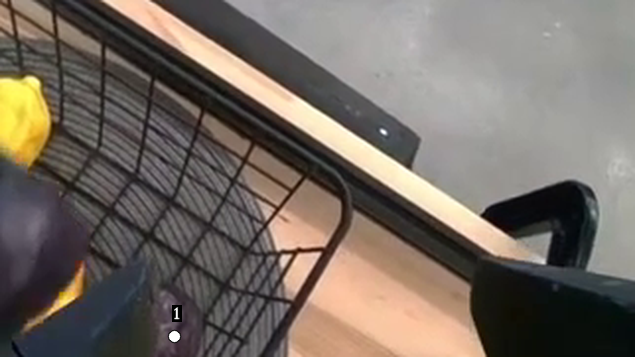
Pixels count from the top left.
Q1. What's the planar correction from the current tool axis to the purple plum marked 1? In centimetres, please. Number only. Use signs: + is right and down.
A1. [-5.7, +14.2]

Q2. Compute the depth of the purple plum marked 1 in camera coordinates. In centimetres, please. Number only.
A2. 33.6

